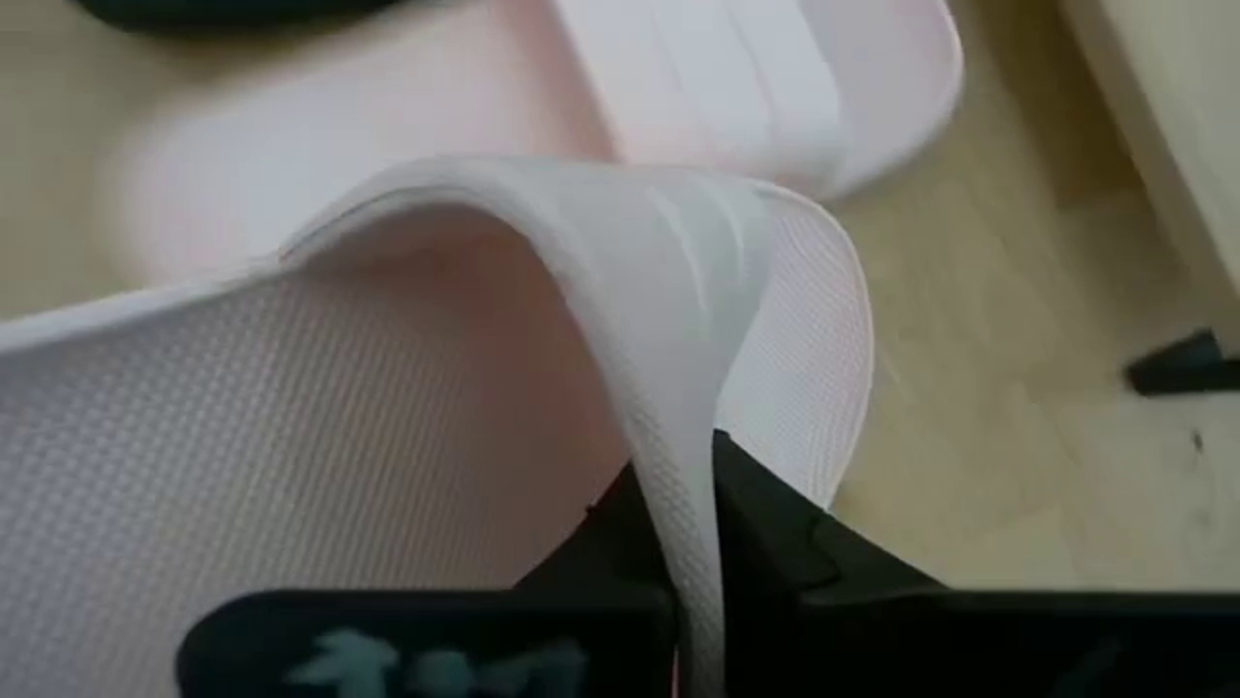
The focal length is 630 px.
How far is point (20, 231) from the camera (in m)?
0.216
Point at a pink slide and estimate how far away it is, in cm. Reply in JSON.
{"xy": [795, 94], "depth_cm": 18.2}
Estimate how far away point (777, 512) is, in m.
0.073
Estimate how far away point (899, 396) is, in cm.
22.4
